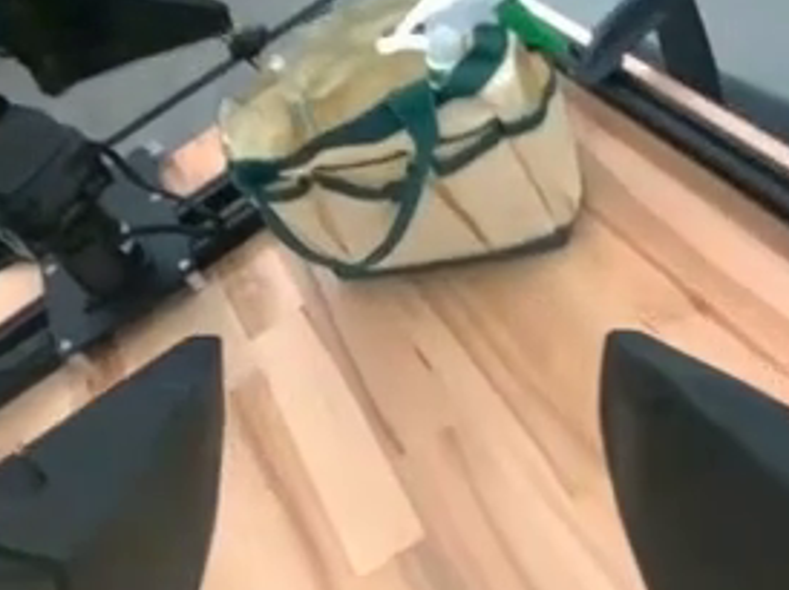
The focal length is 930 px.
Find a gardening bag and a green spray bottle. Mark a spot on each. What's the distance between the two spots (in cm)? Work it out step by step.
Gardening bag: pixel (407, 148), depth ≈ 50.5 cm
Green spray bottle: pixel (467, 1), depth ≈ 50.2 cm
Gap across the image ≈ 8.5 cm
Depth gap = 50.5 - 50.2 = 0.3 cm
Total distance = √(gap across the image² + depth gap²) = √(8.5² + 0.3²) = 8.5 cm
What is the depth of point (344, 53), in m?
0.601
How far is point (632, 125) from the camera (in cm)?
61.4
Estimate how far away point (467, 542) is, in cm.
46.0
